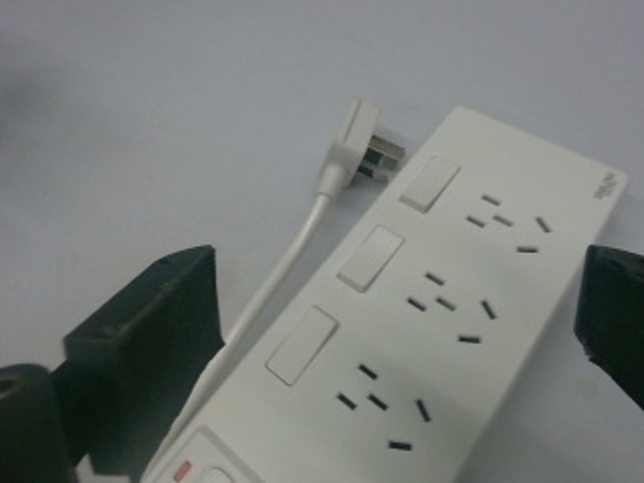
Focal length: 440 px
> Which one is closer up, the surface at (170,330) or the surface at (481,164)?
the surface at (170,330)
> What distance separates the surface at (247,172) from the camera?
249 mm
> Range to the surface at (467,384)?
148 mm
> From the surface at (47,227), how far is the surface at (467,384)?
239 mm
